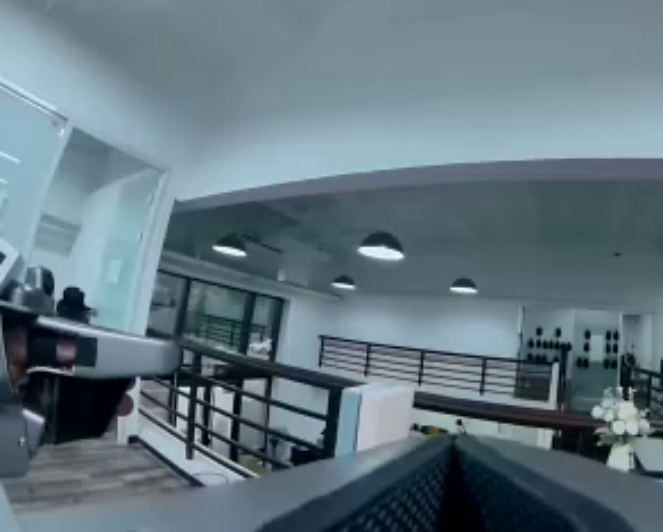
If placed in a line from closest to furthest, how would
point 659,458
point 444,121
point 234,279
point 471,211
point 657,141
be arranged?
point 657,141 → point 444,121 → point 659,458 → point 471,211 → point 234,279

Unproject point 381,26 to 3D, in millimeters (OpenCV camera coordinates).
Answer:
(247, -1745, 2212)

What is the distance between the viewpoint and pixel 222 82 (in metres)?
3.297

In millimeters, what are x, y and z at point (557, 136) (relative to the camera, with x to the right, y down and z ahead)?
(1011, -627, 1287)

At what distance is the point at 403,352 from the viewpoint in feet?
23.232

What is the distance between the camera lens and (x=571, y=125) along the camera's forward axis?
1257 mm

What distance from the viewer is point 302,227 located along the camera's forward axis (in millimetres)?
7004

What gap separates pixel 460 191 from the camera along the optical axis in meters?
4.389

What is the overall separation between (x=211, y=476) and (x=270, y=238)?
4541mm

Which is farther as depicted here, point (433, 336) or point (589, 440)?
point (433, 336)

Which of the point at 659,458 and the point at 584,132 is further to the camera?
the point at 659,458

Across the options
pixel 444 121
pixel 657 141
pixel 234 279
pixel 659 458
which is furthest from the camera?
pixel 234 279

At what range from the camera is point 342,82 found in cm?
229.6

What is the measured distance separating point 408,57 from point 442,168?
3.019 feet

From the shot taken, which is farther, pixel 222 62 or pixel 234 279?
pixel 234 279

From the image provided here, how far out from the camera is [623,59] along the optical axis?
115.0cm

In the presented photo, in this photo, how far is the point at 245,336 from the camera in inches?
291.28

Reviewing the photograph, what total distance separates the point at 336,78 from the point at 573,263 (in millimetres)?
5122

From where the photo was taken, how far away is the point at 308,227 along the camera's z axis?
6970 millimetres

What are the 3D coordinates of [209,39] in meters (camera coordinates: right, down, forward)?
(-1.207, -1.955, 2.866)

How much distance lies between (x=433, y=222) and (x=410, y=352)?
2.887 meters

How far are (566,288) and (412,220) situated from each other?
9.978 ft

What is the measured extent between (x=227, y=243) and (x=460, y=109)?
437.4 cm
